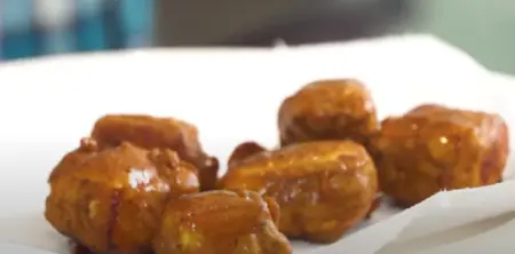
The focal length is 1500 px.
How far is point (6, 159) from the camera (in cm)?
45.2
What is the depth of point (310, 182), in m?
0.387
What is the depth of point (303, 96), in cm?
42.1
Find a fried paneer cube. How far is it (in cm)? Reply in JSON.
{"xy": [311, 185], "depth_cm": 38.7}
